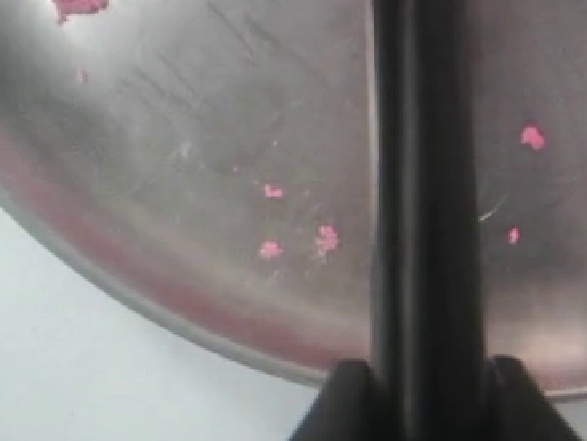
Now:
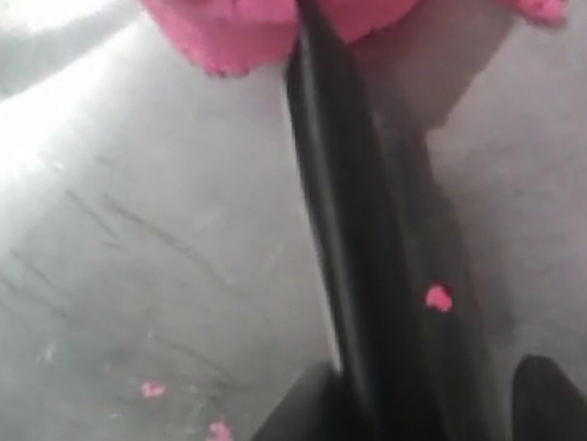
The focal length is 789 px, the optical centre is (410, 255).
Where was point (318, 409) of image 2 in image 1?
on the gripper
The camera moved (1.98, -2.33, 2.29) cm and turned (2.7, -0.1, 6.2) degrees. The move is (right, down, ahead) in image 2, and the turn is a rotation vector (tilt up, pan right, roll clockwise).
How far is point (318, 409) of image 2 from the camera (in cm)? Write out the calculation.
Match in image 1: it moves with the camera, so can't triangulate
Estimated depth ~ 10.2 cm
